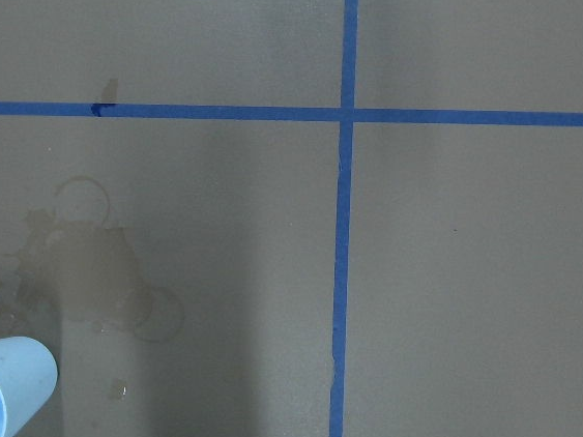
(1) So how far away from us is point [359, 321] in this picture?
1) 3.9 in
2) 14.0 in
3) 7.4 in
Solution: 2
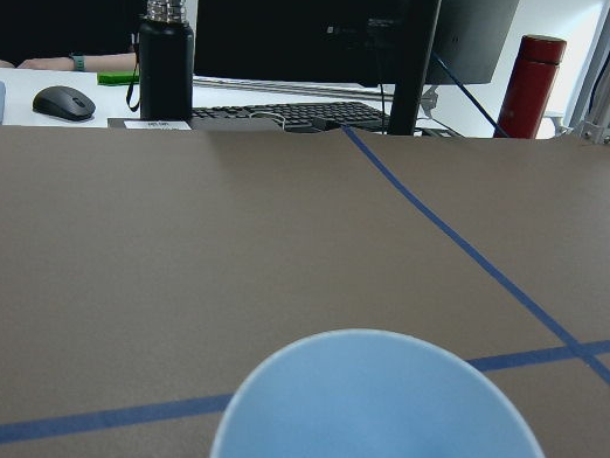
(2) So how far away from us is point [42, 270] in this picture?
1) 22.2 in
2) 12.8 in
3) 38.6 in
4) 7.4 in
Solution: 2
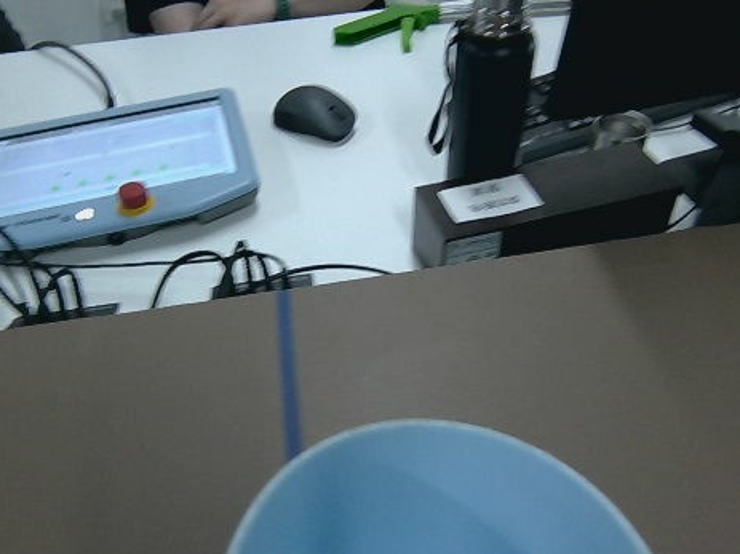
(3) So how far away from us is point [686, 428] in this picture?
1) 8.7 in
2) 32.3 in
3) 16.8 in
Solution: 3
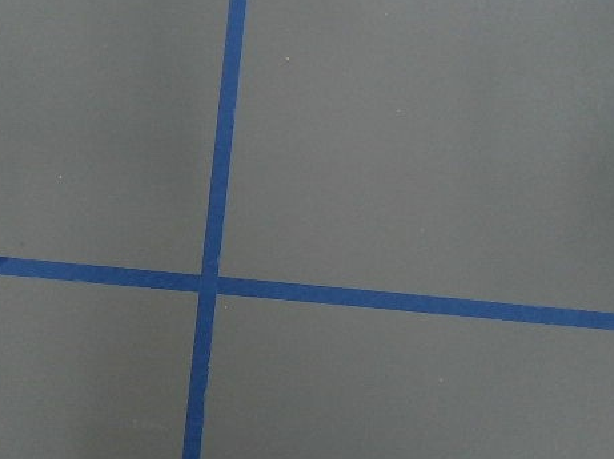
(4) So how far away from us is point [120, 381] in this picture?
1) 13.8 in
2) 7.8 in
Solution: 1
